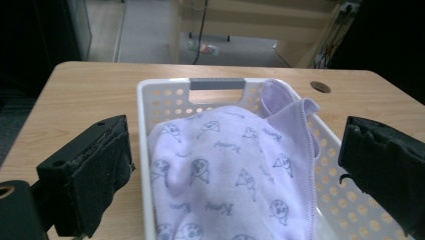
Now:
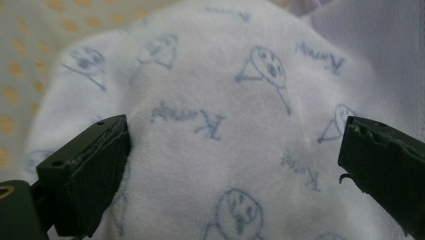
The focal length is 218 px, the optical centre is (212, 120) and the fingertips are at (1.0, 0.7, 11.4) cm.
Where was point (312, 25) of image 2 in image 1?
[268, 122]
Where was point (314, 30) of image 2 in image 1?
[269, 124]
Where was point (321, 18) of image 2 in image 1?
[271, 119]
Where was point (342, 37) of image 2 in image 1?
[280, 128]
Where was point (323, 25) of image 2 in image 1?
[272, 122]
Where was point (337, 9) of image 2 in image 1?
[277, 116]
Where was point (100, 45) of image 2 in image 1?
[177, 123]
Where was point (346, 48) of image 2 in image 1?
[282, 132]
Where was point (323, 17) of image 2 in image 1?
[272, 119]
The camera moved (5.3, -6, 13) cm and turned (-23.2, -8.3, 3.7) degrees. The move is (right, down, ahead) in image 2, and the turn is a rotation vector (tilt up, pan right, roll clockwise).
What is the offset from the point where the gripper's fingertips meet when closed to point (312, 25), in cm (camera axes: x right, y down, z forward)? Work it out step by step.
Match in image 1: (268, 122)
Lens distortion: small
Corrected for the turn = (268, 122) rotated by (23.2, 8.3, -3.7) degrees = (307, 21)
Disparity in x = 307 - 312 = -5 px, too small to triangulate
Estimated depth: about 12.3 cm
Right of the camera = (x - centre x) * depth / focal length = (312 - 212) * 12.3 / 218 = 5.6 cm
Down from the camera = (y - centre y) * depth / focal length = (25 - 120) * 12.3 / 218 = -5.4 cm
From the fingertips = (right, down, depth) - fingertips = (5.6, -5.4, 12.3) - (1.0, 0.7, 11.4) = (4.6, -6.1, 0.9) cm
If I closed now, would that point be between the fingertips? no
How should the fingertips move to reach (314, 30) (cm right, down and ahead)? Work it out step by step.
Match in image 1: (269, 124)
Lens distortion: small
Corrected for the turn = (269, 124) rotated by (23.2, 8.3, -3.7) degrees = (308, 23)
Disparity in y = 23 - 30 = -7 px, too small to triangulate
Estimated depth: about 12.1 cm
Right of the camera = (x - centre x) * depth / focal length = (314 - 212) * 12.1 / 218 = 5.7 cm
Down from the camera = (y - centre y) * depth / focal length = (30 - 120) * 12.1 / 218 = -5.0 cm
From the fingertips = (right, down, depth) - fingertips = (5.7, -5.0, 12.1) - (1.0, 0.7, 11.4) = (4.7, -5.7, 0.7) cm
If I closed now, would that point be between the fingertips? no
